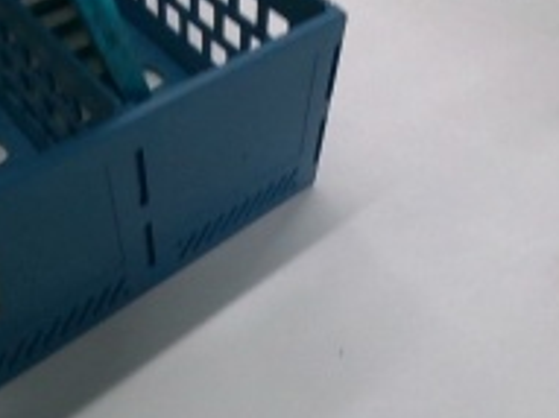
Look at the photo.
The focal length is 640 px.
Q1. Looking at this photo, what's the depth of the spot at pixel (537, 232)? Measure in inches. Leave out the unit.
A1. 10.7

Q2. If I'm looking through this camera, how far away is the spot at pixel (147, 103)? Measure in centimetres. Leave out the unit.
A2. 17.7

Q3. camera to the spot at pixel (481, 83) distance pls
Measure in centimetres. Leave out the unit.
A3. 33.1

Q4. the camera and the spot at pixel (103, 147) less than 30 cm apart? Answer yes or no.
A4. Yes.

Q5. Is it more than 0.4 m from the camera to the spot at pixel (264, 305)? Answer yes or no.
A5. No.

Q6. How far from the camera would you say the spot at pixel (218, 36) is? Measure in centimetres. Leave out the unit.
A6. 27.5

